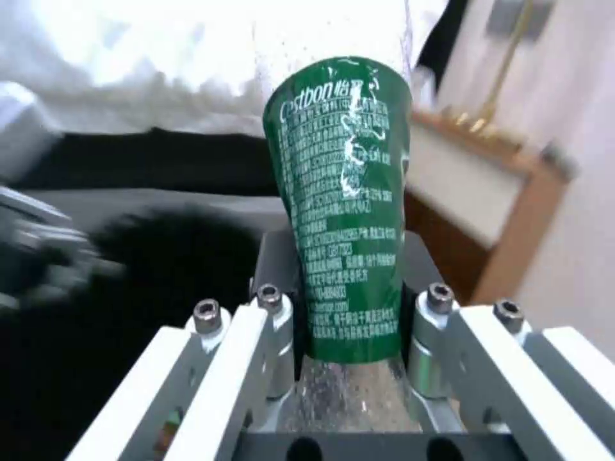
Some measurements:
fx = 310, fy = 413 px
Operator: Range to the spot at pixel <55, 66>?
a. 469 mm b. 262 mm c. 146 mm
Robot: a.
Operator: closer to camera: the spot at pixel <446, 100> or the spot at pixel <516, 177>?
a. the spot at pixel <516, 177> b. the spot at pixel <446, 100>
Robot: a.
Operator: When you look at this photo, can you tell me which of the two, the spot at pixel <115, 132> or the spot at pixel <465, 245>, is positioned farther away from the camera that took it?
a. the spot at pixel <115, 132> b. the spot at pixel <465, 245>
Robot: b.
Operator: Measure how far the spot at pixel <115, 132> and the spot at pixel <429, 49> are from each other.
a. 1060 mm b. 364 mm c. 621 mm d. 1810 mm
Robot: a.
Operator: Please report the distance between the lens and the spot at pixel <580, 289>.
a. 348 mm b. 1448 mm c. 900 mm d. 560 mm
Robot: c.
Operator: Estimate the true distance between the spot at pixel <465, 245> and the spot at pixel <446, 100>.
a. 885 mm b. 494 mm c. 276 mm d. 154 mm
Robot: b.
